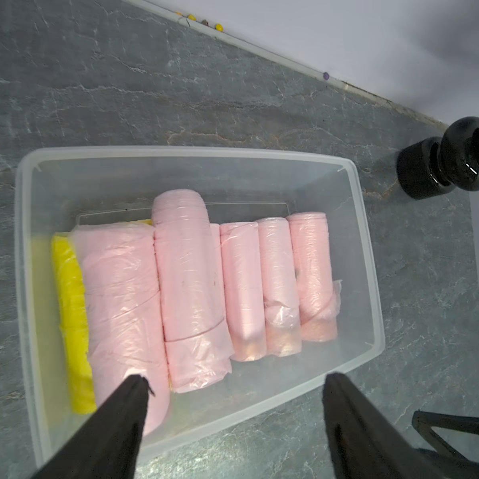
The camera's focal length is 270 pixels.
**For alignment with the pink roll at <114, 248>, is a rightward move of the end effector required? Yes or no?**
no

**Where along the depth axis is the pink roll at <114, 248>, counting from the camera? No need to be exact. Write numbers in words.**
one hundred eighty-seven millimetres

